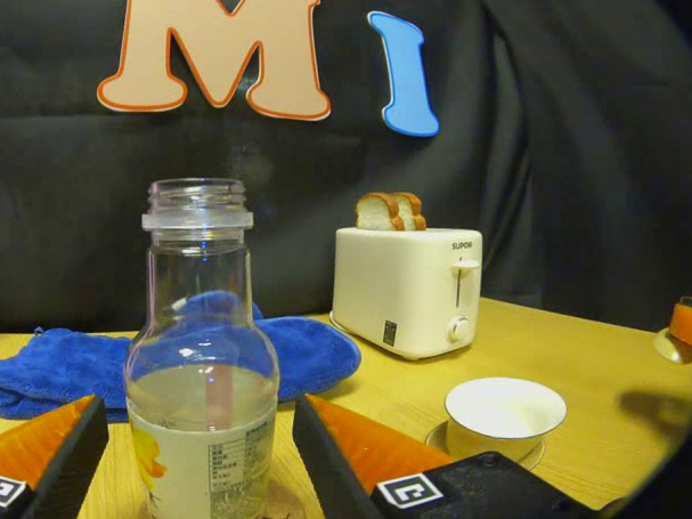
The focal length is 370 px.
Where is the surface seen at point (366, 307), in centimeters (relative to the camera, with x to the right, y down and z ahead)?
(2.9, 6.9, 47.3)

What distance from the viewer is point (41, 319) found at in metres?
0.35

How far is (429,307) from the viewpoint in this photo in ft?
1.31

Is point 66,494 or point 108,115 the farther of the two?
point 108,115

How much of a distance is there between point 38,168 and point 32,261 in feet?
0.46

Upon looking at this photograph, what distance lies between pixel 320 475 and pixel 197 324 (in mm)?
73

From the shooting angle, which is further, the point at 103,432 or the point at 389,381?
the point at 389,381

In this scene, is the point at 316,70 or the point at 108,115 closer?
the point at 108,115

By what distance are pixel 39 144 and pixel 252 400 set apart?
1.463 ft

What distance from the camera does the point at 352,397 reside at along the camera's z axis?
1.040ft

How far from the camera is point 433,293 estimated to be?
39.8 cm

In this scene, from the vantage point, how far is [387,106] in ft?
2.02

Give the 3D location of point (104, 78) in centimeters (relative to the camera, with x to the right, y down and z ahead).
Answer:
(-28.6, -27.3, 33.9)

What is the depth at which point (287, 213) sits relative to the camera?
54.0cm

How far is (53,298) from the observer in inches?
14.06

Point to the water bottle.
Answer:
(201, 363)

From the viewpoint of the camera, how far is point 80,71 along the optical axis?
12.42 inches

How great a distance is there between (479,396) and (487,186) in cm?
62.8
